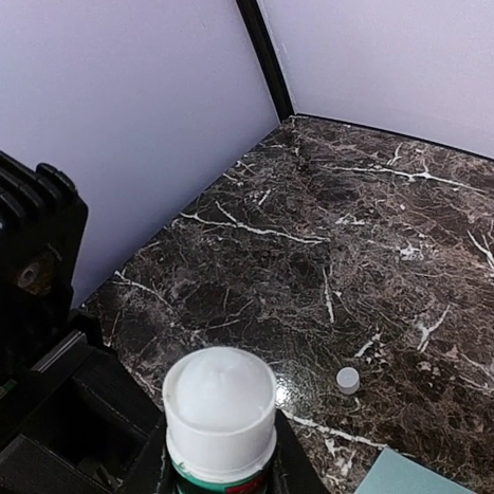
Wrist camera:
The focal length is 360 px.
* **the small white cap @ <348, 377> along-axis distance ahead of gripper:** 7.3 inches.
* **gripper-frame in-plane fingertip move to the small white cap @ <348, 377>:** Right: 5.2 inches; down: 7.3 inches.
